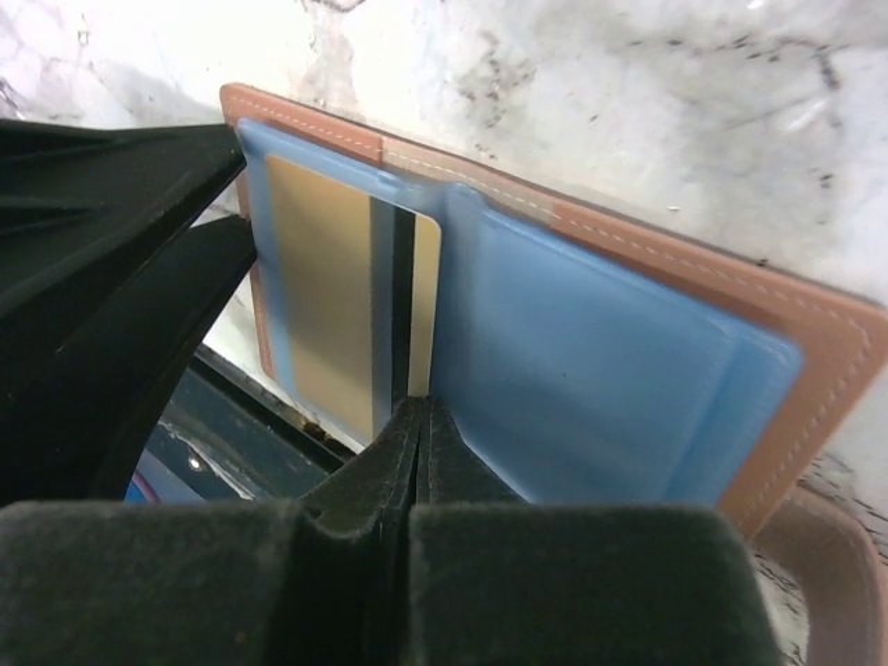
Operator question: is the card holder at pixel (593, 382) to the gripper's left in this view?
No.
